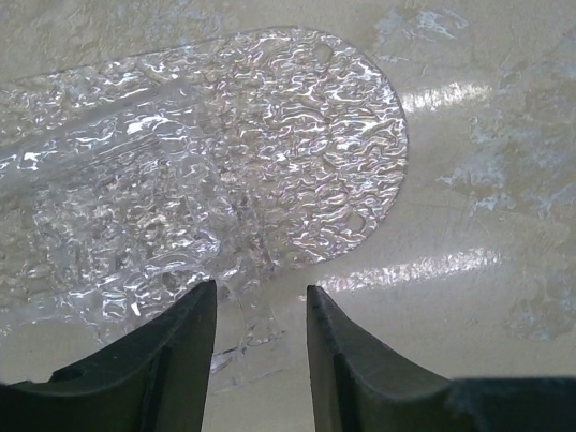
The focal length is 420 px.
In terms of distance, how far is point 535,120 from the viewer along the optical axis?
0.211 metres

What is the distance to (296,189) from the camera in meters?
0.209

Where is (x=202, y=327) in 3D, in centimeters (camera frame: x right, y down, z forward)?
(-2.4, 3.1, 11.6)

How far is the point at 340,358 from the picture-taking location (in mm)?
81

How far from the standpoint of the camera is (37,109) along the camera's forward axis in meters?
0.200

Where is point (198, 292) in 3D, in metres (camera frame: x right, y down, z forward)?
(-0.028, 0.024, 0.130)

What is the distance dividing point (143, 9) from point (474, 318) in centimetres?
22.9

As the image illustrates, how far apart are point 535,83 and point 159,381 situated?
0.221 meters

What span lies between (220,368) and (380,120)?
151 millimetres

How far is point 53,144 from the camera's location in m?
0.202

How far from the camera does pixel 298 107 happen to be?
8.07 inches

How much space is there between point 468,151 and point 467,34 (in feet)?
0.186

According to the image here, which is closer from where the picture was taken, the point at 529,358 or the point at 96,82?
the point at 96,82

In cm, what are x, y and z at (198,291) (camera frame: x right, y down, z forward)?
(-2.8, 2.4, 13.1)

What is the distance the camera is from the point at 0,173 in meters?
0.202

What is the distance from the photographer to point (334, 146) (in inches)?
8.17

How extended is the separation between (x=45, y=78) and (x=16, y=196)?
0.059m

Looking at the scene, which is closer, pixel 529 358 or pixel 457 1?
pixel 457 1

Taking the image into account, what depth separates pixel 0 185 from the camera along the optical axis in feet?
0.664

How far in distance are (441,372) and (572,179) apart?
122 millimetres
